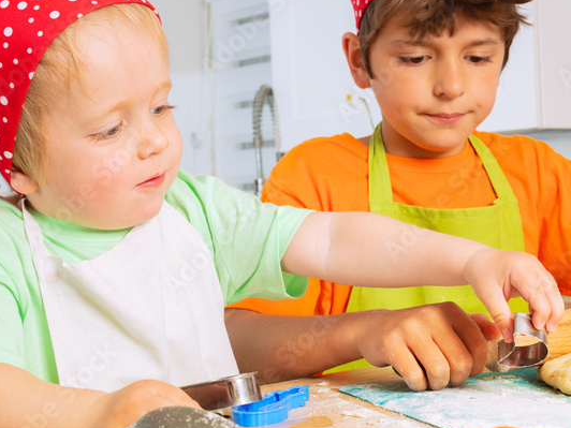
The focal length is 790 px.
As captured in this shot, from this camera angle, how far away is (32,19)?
0.76 m

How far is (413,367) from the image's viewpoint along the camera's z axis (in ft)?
2.57

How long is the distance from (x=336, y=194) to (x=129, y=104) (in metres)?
0.57

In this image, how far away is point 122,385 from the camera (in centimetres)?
92

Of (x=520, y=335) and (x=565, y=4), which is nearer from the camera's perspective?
(x=520, y=335)

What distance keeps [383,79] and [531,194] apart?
0.36m

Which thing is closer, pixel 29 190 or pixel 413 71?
pixel 29 190

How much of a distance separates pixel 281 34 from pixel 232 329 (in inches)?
75.8

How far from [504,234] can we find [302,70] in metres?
1.63

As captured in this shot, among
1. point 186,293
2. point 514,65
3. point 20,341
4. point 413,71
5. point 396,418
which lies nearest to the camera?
point 396,418

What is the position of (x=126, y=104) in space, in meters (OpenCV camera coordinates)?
(-0.16, -0.11, 0.79)

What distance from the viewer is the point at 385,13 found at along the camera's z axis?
116cm

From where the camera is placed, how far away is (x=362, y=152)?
4.50ft

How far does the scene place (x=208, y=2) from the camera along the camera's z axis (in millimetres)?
3567

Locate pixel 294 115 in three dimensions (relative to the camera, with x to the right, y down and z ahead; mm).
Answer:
(34, -353, 2841)

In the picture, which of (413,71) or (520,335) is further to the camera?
(413,71)

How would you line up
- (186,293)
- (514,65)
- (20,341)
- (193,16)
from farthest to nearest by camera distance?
(193,16) > (514,65) > (186,293) > (20,341)

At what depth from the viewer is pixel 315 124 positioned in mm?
2756

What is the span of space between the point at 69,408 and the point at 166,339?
289 mm

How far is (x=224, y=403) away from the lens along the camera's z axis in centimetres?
74

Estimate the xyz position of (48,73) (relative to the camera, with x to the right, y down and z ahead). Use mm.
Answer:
(-228, -135, 779)

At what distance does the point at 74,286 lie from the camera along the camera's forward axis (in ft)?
2.92

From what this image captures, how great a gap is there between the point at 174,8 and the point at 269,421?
9.94 ft
